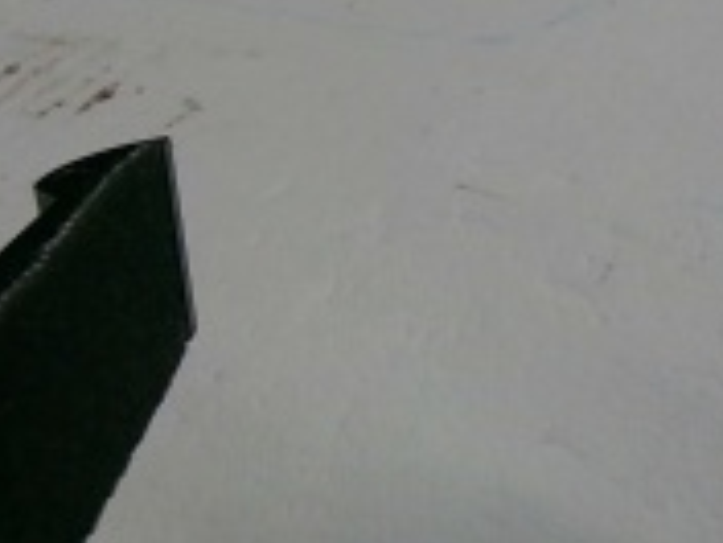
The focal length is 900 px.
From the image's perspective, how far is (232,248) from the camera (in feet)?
0.690

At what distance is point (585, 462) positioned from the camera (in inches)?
5.89

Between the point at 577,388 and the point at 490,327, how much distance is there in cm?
2.3

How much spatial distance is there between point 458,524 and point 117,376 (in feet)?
0.255

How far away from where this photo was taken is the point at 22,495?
0.070m

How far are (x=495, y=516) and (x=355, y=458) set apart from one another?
0.027 metres

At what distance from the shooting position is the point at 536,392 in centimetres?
16.3

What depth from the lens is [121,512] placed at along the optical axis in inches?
6.38

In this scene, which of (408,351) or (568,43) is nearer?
(408,351)

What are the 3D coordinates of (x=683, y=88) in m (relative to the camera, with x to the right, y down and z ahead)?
(0.085, -0.048, 0.225)

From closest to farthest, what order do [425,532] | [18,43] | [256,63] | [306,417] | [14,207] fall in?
[425,532], [306,417], [14,207], [256,63], [18,43]

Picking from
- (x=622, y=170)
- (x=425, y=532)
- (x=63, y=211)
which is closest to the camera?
(x=63, y=211)

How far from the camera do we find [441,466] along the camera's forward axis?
0.155 meters

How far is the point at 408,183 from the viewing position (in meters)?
0.216

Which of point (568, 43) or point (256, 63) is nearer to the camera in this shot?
point (568, 43)

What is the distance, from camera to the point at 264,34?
28.9cm

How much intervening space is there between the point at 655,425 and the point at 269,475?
6.7 cm

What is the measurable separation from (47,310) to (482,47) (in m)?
0.207

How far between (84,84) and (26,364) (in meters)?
0.231

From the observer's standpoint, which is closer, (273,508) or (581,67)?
(273,508)

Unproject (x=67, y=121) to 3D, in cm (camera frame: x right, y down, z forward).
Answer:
(-8.4, -4.4, 26.8)

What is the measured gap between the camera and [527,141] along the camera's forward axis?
220 mm

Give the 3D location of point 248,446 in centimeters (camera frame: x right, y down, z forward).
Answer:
(-1.9, 3.1, 16.7)
